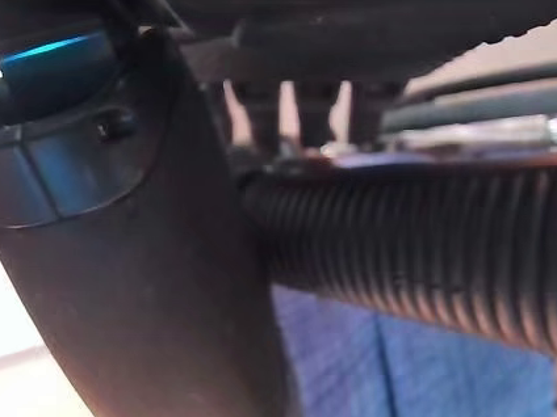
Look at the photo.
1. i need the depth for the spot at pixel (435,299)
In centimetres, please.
7.5
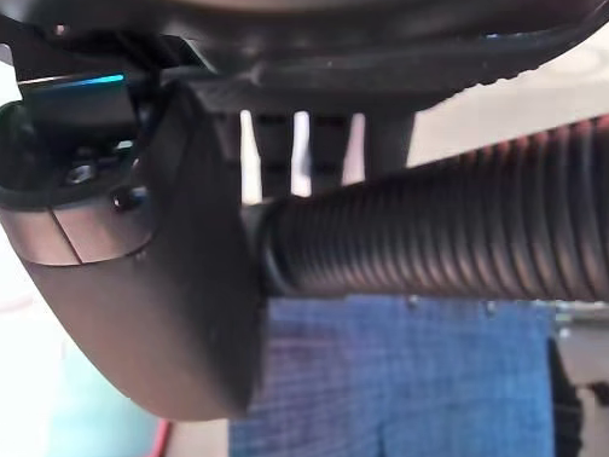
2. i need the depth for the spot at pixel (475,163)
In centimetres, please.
6.9
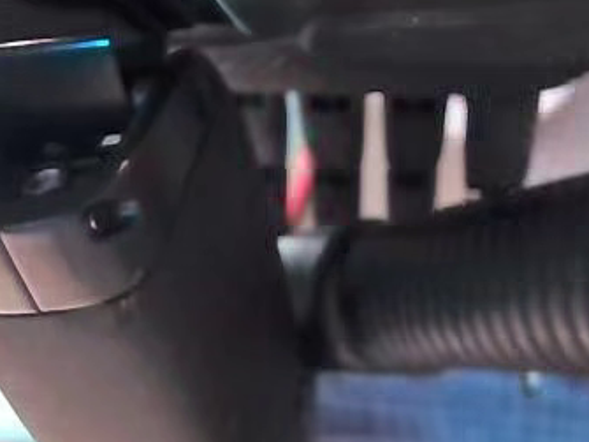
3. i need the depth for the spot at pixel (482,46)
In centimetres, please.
6.0
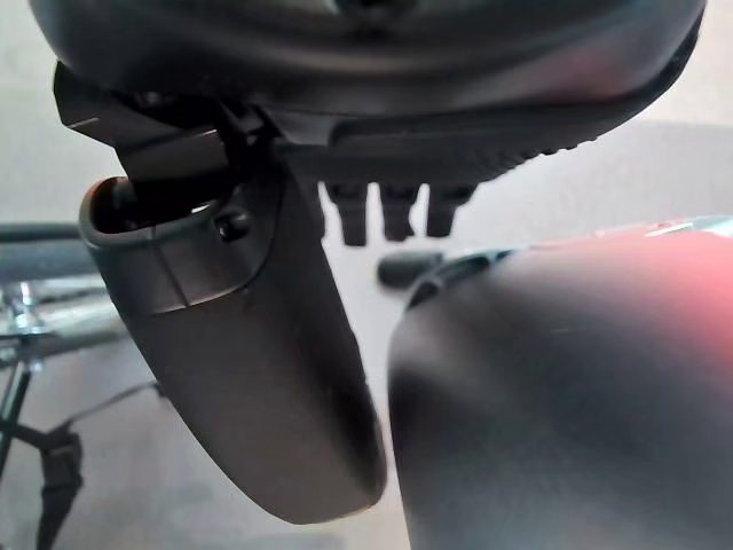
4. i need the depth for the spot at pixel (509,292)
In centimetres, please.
8.8
